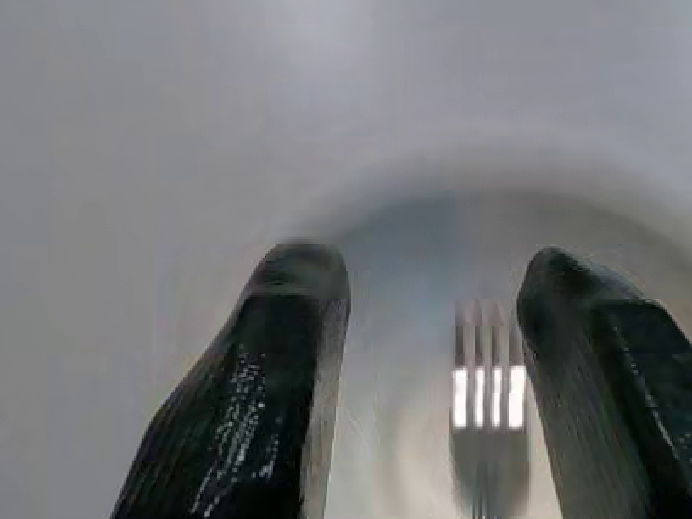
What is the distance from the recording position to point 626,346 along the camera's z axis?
6.7cm

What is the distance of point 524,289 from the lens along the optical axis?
0.334 feet

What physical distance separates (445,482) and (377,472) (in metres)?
0.019

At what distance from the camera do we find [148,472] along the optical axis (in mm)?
63

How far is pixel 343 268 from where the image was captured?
0.094m

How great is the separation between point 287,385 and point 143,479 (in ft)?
0.048

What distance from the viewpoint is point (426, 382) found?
0.664 feet

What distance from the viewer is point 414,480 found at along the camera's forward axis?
0.630 ft

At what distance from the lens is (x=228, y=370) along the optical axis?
0.067 m

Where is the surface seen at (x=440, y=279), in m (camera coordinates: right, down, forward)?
(0.028, 0.006, 0.204)

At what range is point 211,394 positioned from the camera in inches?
2.57

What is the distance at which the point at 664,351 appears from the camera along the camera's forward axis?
67 millimetres

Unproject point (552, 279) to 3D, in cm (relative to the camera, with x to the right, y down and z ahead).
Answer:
(2.6, 0.2, 8.8)

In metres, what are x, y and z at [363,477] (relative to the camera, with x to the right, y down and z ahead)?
(0.005, 0.059, 0.190)
